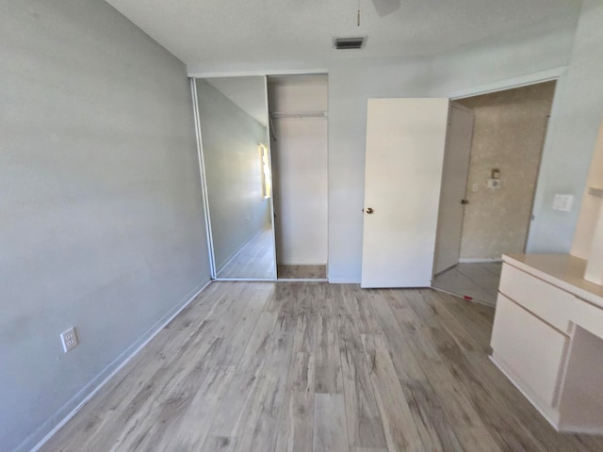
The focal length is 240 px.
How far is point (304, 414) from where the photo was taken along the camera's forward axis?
4.62 ft

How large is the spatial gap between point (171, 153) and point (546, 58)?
3.34 meters

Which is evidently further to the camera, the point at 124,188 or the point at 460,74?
the point at 460,74

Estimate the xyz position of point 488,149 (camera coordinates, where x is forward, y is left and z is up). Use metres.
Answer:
(3.37, -2.62, 1.08)

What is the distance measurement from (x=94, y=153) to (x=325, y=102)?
275cm

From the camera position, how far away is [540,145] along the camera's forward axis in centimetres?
326

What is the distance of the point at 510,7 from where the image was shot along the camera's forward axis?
5.98ft

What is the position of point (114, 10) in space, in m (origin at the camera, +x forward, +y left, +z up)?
(1.74, 1.35, 1.56)

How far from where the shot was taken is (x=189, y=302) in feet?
8.76

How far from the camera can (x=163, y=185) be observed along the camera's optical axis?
2.28 m

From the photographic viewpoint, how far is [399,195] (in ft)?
8.80

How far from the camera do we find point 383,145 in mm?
2574

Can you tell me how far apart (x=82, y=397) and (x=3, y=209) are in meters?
1.21

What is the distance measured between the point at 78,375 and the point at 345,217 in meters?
2.63

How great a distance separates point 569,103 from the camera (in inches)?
69.7

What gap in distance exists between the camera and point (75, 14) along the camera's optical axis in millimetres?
1473

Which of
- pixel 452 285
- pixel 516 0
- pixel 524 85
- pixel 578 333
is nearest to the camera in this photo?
pixel 578 333

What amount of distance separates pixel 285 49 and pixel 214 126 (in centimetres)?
142

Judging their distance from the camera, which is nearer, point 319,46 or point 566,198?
point 566,198

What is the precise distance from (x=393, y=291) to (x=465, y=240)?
1678mm

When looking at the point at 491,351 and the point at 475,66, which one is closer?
the point at 491,351

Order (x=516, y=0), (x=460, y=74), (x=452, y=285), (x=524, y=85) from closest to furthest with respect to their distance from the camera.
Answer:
(x=516, y=0), (x=524, y=85), (x=460, y=74), (x=452, y=285)

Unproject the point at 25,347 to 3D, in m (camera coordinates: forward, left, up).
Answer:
(1.23, 1.40, -0.62)
